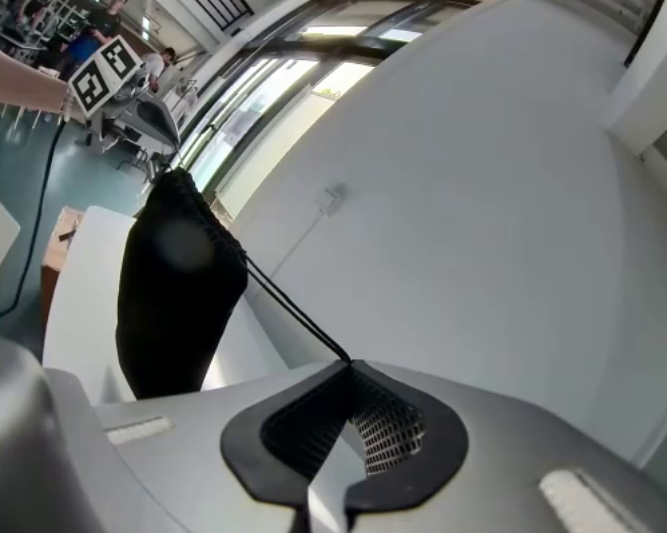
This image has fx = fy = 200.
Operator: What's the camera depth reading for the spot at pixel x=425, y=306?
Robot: The spot at pixel x=425, y=306 sits 23.5 inches from the camera.
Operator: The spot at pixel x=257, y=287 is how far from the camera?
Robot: The distance from the camera to the spot at pixel x=257, y=287 is 33.5 inches.
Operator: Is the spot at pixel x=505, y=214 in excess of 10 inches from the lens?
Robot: yes
